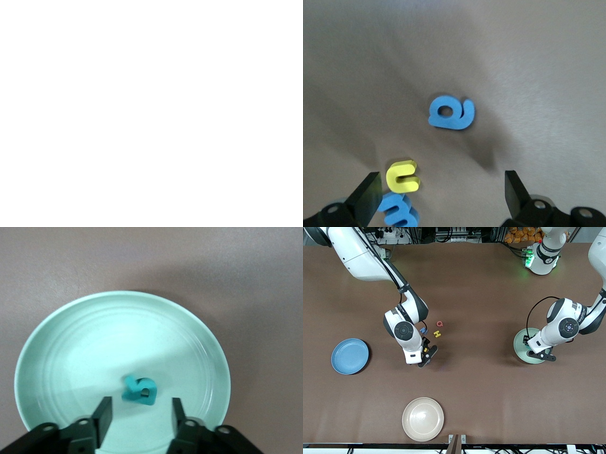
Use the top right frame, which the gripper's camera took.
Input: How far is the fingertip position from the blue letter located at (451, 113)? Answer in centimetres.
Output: roughly 4.9 cm
